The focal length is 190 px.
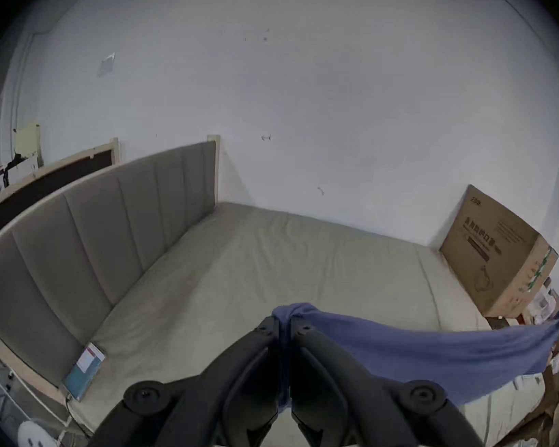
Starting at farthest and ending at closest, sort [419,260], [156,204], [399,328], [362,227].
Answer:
[362,227]
[419,260]
[156,204]
[399,328]

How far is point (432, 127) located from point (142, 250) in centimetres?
140.3

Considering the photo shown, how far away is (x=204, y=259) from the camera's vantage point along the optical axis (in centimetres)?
65.8

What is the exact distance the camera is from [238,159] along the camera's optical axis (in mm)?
1018

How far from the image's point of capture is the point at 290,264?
703 millimetres

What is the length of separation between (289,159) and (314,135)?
18.1 centimetres

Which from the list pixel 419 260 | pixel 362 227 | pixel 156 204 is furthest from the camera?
pixel 362 227

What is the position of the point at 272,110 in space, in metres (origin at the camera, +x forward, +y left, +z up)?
(0.873, 0.037, 0.568)

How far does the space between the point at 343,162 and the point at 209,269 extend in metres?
0.802

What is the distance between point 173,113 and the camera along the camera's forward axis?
92.8cm

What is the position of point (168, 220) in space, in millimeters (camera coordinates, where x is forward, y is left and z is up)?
(663, 420, 16)

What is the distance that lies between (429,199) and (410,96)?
59.4cm

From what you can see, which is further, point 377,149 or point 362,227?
point 362,227

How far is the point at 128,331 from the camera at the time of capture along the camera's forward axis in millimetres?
353

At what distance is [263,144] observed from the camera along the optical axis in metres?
0.962

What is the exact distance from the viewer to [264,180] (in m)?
1.052

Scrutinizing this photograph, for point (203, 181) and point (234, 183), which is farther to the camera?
point (234, 183)

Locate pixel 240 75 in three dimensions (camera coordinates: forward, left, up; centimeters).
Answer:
(80.1, 20.2, 76.3)

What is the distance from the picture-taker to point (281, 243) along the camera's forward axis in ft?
2.681

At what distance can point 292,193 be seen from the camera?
106.1 cm

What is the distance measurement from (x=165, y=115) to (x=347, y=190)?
3.796 feet

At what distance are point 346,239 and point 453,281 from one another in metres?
0.664
